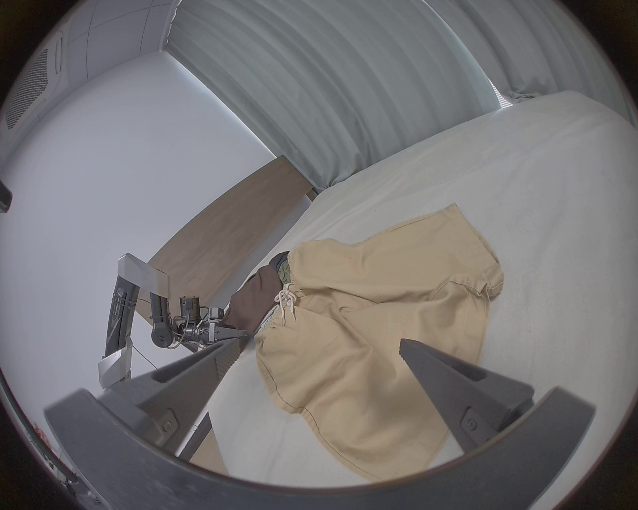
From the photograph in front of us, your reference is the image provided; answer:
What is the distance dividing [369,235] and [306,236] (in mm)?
387

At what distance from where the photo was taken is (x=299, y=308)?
0.382 meters

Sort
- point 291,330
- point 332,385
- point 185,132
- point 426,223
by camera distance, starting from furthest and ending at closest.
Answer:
point 185,132
point 291,330
point 426,223
point 332,385

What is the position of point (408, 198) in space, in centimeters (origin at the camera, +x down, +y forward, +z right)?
(-16.1, 43.4, 25.5)

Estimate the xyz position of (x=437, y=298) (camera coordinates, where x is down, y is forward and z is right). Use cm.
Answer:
(4.5, 15.6, 12.6)

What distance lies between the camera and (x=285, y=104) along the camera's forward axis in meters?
0.981

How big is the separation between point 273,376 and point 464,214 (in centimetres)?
46.9

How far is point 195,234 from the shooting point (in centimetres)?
87.0

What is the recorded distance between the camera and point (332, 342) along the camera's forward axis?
0.254m

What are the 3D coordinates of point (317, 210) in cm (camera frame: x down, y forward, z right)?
(-28.1, 104.4, -0.2)

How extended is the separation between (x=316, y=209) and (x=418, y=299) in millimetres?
951

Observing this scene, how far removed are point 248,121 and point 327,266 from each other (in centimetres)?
150.3

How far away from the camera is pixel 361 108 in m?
0.832

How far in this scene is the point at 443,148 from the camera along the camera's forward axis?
511 mm

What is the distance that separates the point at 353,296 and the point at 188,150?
55.35 inches

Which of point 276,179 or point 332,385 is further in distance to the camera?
point 276,179

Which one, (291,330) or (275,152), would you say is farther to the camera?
(275,152)

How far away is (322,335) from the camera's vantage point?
0.282 m

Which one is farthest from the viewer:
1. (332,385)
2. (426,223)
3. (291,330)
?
(291,330)

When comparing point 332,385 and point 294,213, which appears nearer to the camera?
point 332,385

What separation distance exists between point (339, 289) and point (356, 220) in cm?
34.6

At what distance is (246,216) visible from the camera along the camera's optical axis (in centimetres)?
107.3

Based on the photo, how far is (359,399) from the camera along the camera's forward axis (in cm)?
16.5
